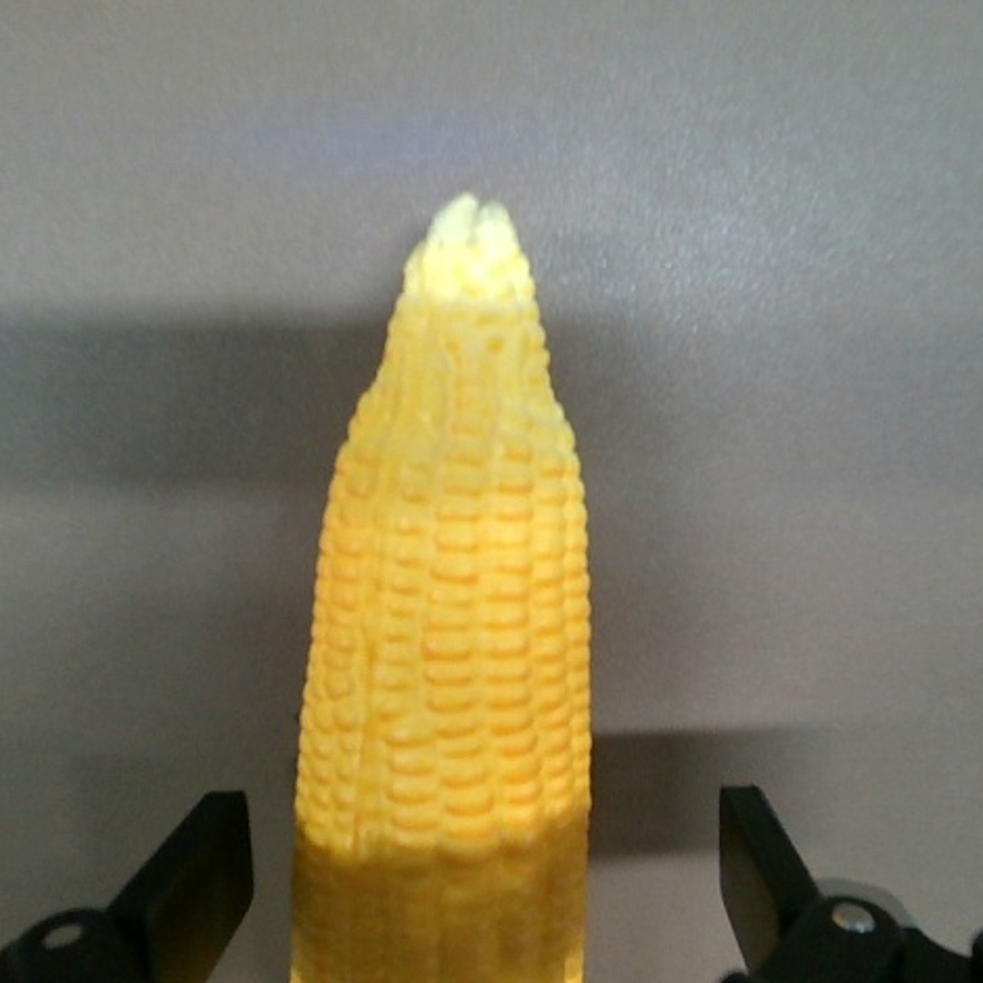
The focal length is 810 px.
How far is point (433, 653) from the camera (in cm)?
11.6
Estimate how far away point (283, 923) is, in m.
0.161
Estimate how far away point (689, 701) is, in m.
0.154
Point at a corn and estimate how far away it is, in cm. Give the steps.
Pixel: (448, 693)
Endpoints: (315, 597), (589, 606)
Size in pixels = sqrt((589 - 315)^2 + (606 - 597)^2) = 274 px
Actual size ≈ 4.2 cm
Distance = focal length * actual size / size in pixels = 810 * 4.2 / 274 = 12.4 cm
